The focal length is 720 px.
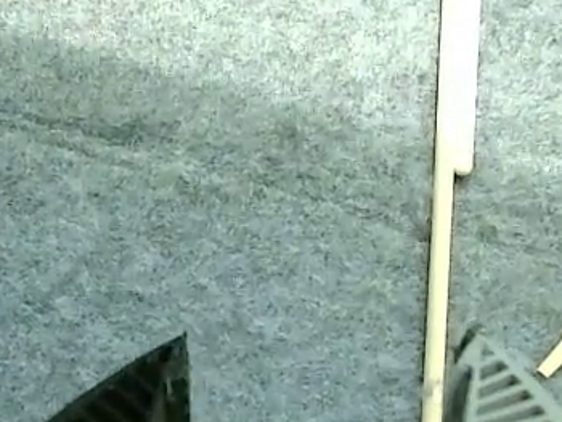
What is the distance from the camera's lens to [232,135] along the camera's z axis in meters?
0.219

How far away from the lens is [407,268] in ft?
0.704

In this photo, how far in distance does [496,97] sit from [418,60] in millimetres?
25

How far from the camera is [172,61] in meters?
0.221

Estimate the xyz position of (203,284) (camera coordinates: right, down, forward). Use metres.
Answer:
(-0.023, 0.022, 0.213)

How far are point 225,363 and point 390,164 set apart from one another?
76mm

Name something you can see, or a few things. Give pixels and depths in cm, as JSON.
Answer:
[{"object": "long chopstick", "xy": [439, 263], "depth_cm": 21.0}]

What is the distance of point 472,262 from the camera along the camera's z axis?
0.215 metres

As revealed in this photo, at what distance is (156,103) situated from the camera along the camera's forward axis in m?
0.219

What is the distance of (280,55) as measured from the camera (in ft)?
0.729

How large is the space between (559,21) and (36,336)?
181 millimetres

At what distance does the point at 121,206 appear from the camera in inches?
8.46

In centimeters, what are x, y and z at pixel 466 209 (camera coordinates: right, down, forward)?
(5.4, 0.0, 21.7)

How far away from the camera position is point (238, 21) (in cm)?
22.3
